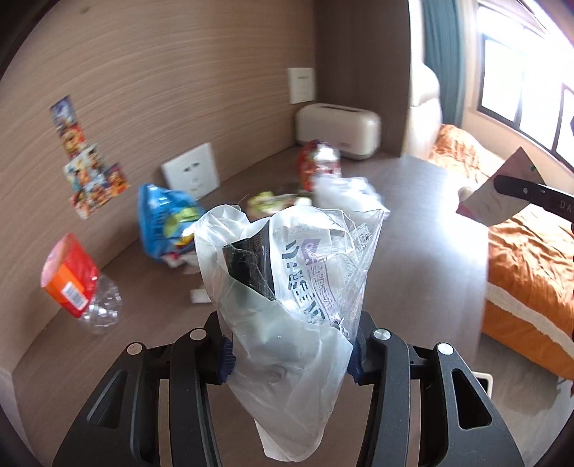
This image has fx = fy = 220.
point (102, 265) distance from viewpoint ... 24.4 centimeters
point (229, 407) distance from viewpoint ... 13.4 centimeters
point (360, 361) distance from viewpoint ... 6.8 centimeters
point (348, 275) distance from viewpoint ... 8.5 centimeters
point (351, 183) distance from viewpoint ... 27.1 centimeters
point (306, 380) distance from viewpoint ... 6.8 centimeters
